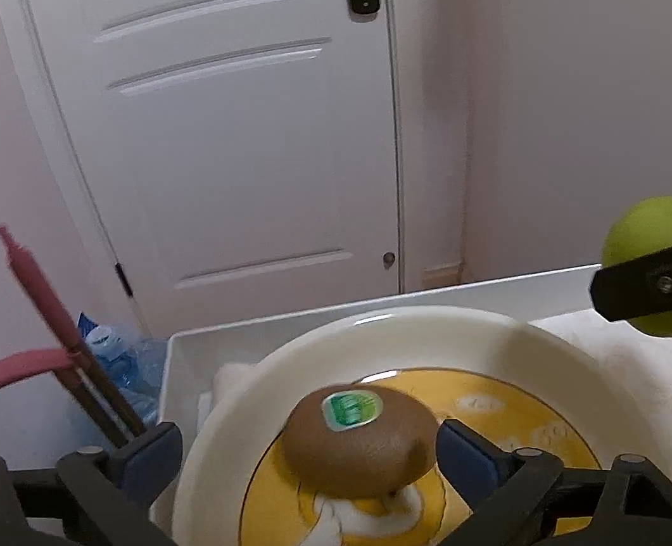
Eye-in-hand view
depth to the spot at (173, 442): 124 mm.
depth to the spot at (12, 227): 771 mm.
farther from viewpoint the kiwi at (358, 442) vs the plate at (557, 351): The plate.
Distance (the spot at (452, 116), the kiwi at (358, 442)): 1063 mm.
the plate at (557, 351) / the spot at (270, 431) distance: 139 mm.
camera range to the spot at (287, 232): 1214 mm.
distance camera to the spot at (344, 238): 1256 mm.
